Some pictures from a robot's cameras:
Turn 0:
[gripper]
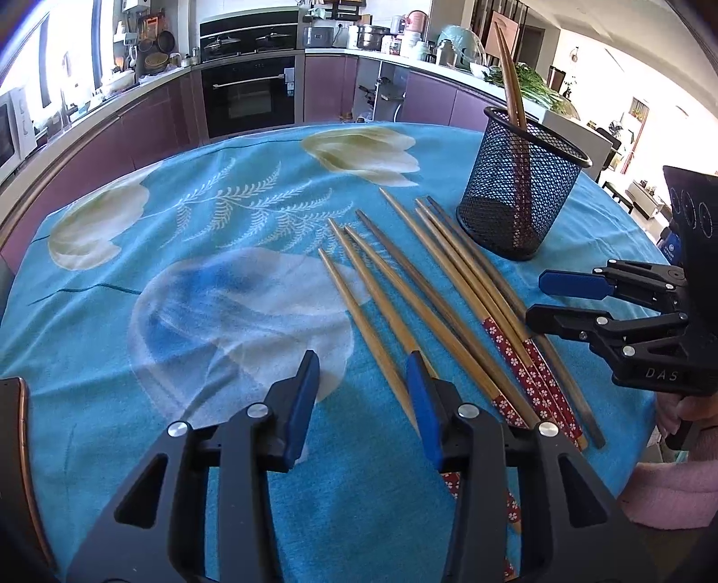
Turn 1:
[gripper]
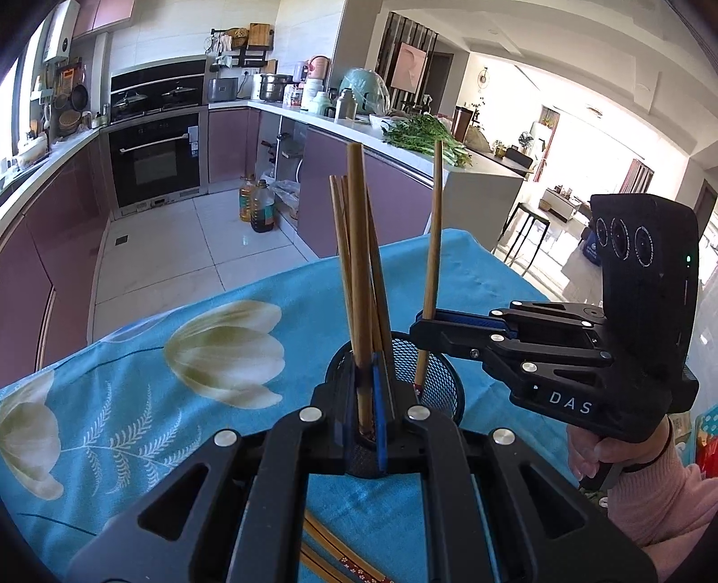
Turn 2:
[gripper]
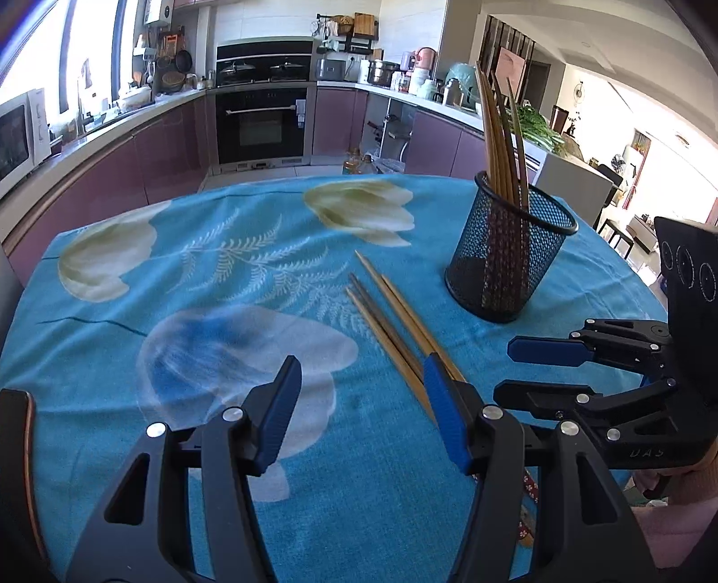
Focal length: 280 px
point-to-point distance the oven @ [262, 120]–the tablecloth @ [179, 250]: 86.2 inches.
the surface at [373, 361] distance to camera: 6.7 inches.
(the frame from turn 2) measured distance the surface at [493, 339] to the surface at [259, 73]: 101.2 inches.
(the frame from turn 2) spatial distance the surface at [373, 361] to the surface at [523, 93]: 182.7 inches.
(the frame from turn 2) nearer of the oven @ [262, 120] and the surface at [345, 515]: The surface at [345, 515].
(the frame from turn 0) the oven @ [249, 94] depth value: 64.8 inches.
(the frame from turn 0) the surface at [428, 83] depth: 37.7 inches.
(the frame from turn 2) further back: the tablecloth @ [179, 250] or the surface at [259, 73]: The surface at [259, 73].
